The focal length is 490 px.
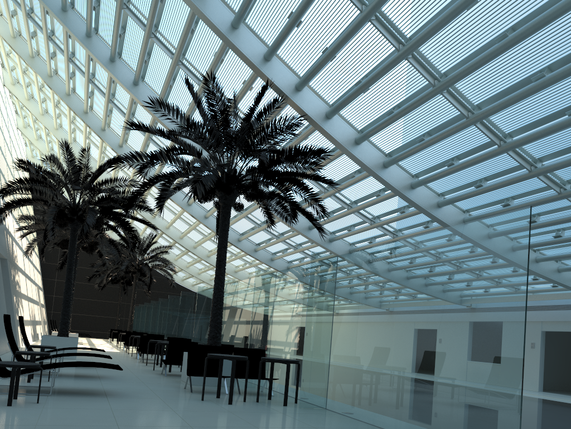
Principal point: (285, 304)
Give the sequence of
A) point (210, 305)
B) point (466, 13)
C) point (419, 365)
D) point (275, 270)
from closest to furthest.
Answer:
1. point (419, 365)
2. point (210, 305)
3. point (275, 270)
4. point (466, 13)

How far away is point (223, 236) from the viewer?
36.6ft

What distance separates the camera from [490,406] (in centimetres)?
505

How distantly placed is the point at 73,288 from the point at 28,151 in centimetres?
2183

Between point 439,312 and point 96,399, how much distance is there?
16.4ft

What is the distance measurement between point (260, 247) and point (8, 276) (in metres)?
10.5

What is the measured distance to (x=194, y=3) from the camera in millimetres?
10523

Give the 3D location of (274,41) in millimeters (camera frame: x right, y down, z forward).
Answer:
(-235, -5708, 10527)

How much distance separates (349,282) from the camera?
8001mm

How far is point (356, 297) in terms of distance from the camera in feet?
25.5

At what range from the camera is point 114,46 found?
14765 millimetres

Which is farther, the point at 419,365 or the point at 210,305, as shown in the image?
the point at 210,305

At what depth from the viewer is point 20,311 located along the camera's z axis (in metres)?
20.0

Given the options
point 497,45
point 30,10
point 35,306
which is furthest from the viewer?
point 35,306

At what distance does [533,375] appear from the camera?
60.0 feet

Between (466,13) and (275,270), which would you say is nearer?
(275,270)

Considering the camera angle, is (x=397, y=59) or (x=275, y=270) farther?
(x=275, y=270)

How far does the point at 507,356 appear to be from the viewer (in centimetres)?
492

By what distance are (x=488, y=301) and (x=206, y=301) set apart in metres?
12.0

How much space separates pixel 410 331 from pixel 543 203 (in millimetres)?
6829

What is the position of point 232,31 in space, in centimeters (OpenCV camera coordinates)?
(-119, -609, 1084)

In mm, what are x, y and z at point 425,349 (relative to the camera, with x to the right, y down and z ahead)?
(1755, 553, 6083)

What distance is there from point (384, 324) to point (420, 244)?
125 cm
